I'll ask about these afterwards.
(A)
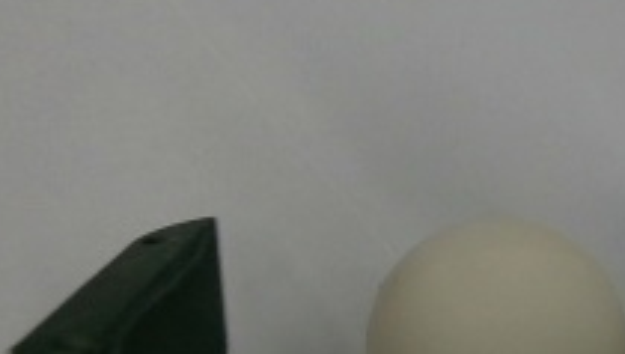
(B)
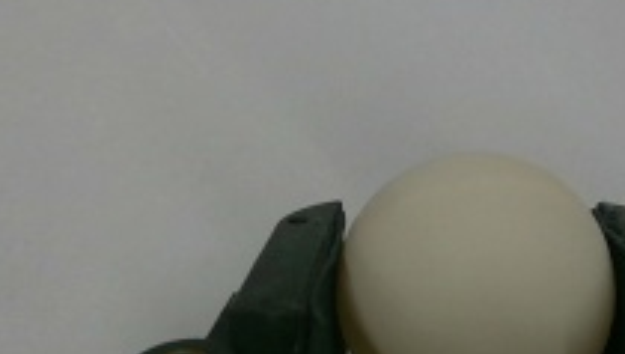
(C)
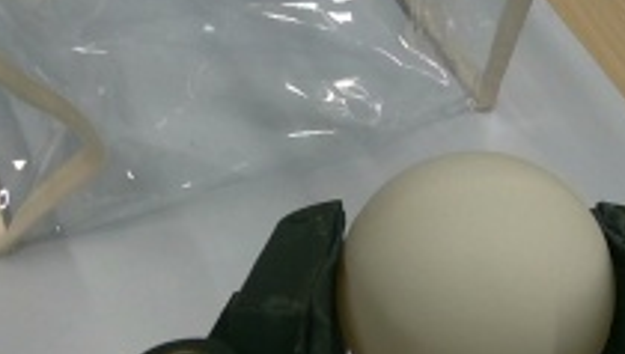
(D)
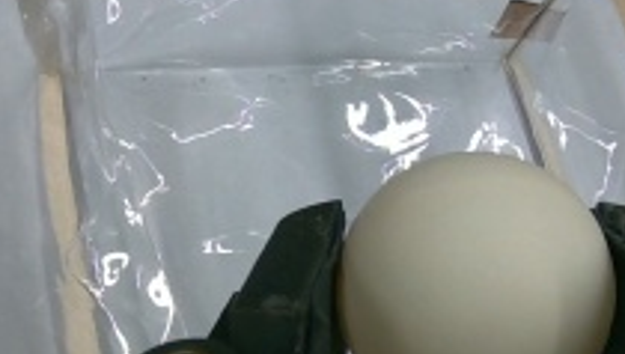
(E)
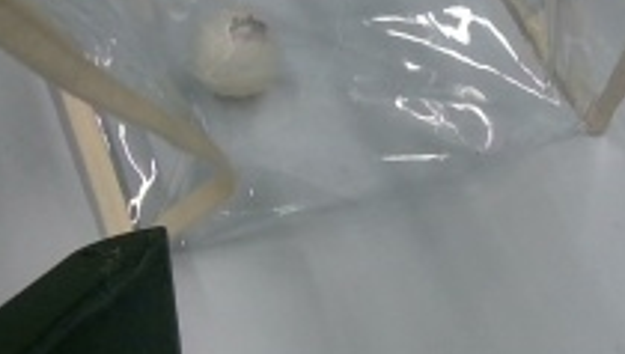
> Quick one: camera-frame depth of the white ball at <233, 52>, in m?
0.343
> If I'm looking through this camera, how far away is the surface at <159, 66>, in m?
0.336
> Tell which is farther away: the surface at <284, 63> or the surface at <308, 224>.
surface at <284, 63>
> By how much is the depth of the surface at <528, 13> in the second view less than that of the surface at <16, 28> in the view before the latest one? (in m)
0.169
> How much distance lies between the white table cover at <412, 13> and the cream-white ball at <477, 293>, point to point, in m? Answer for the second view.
0.099
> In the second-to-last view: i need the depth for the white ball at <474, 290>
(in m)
0.079
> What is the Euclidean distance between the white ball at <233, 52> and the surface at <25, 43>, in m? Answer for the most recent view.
0.193
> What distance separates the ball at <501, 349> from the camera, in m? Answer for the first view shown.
0.080
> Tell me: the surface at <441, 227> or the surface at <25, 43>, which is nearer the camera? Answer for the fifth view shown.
surface at <25, 43>
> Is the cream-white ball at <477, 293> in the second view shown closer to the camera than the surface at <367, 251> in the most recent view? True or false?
True
